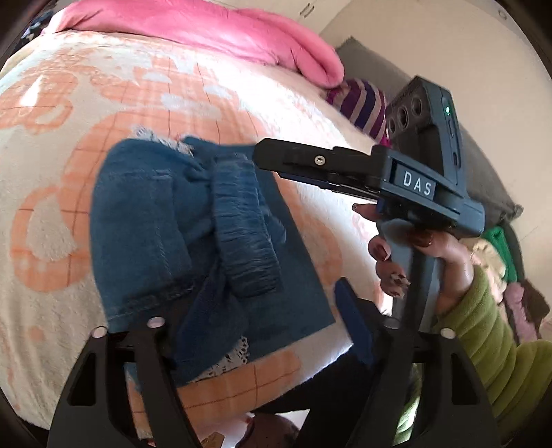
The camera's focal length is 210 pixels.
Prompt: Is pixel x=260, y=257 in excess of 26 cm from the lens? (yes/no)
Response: no

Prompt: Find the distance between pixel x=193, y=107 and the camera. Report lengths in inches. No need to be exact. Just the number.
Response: 11

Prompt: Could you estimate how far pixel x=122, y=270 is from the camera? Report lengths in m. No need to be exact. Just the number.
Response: 0.11

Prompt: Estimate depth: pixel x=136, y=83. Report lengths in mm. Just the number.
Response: 234

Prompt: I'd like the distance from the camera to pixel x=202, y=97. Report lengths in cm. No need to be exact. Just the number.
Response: 31

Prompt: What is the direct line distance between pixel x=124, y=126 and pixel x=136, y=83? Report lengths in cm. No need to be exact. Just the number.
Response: 13

